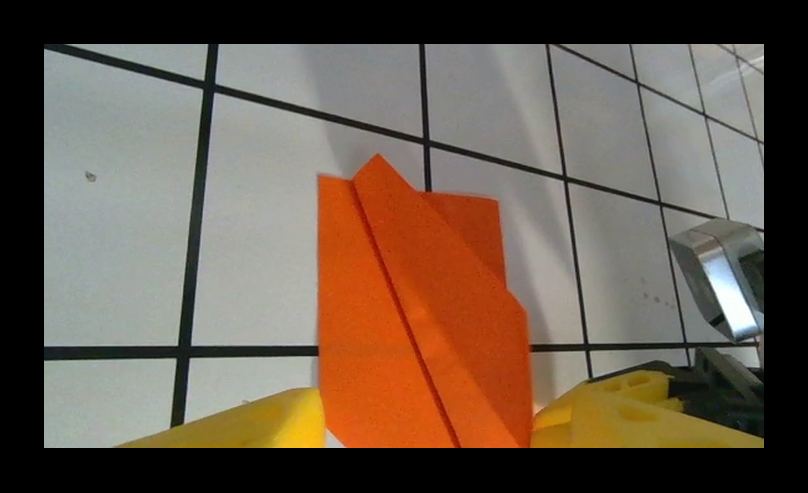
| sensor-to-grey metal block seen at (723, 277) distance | 17.3 centimetres. |
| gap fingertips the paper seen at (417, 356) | 11.7 centimetres. |
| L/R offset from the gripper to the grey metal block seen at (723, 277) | Right by 9.9 centimetres. |
